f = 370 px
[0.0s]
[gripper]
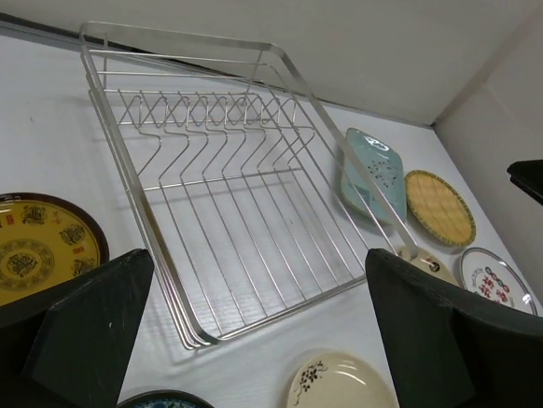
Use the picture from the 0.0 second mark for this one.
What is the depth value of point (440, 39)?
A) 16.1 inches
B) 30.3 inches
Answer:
B
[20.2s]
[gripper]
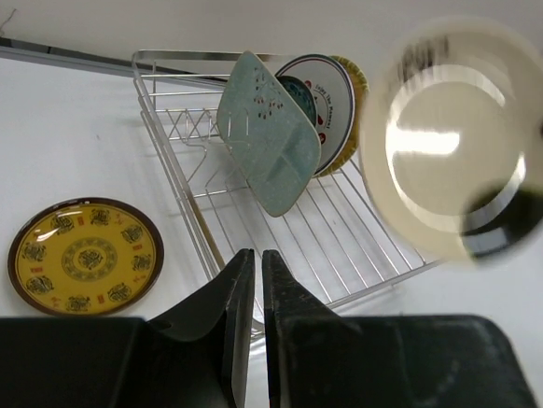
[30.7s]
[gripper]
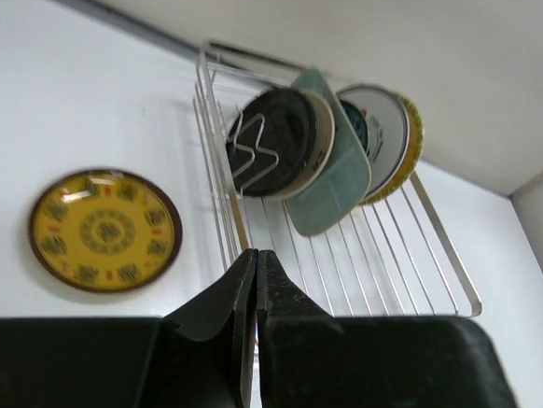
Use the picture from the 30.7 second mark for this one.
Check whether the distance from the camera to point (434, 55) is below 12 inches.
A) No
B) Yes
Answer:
A
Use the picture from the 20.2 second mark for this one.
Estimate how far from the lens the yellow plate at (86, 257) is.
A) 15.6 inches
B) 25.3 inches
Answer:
A
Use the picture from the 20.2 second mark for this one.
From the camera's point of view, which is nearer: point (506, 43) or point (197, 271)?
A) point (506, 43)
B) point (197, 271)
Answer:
A
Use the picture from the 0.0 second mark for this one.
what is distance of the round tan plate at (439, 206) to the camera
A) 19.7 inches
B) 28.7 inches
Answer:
B
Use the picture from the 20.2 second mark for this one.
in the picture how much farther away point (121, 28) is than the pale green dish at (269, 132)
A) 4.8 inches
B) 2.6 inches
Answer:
A
